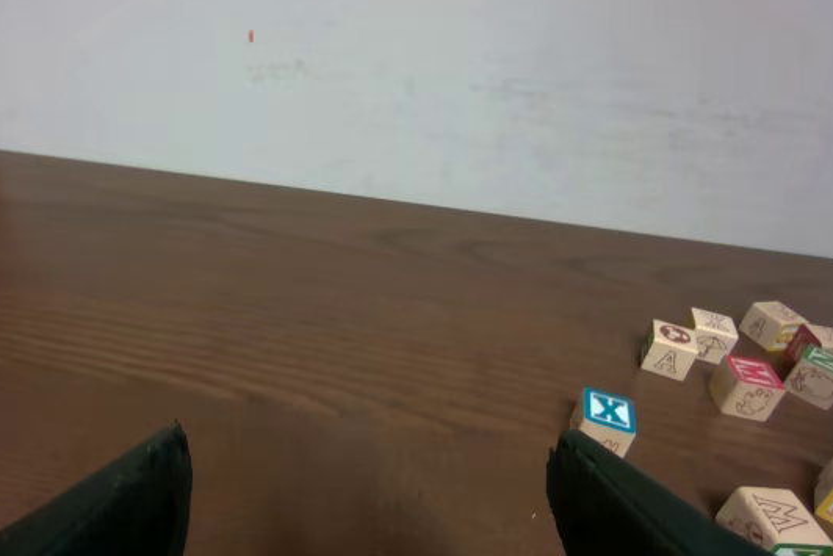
Query: How far from the tips of my gripper is the brown-marked cream block located at (669, 353)?
Result: 352 mm from the fingertips.
